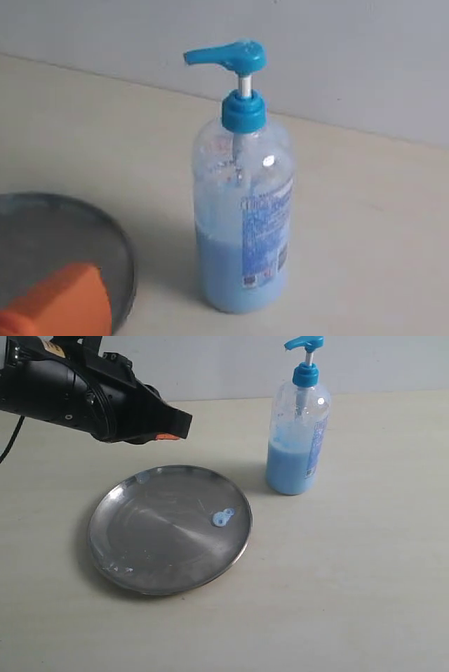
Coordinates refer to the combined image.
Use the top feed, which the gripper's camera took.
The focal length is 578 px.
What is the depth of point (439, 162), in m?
0.751
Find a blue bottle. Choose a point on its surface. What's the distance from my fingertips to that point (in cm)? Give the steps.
Where the fingertips would meet: pixel (316, 306), depth ≈ 12.0 cm
Blue bottle: pixel (242, 223), depth ≈ 47.8 cm
Ahead = object depth - fingertip depth = 47.8 - 12.0 = 35.8 cm
Right of the fingertips ≈ -5.6 cm
Down from the fingertips ≈ 3.2 cm
Total distance = √(ahead² + right² + down²) = √(35.8² + (-5.6)² + 3.2²) = 36.4 cm
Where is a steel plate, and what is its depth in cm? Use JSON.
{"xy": [17, 231], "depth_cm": 60.8}
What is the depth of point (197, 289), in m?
0.573
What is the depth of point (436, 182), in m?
0.720
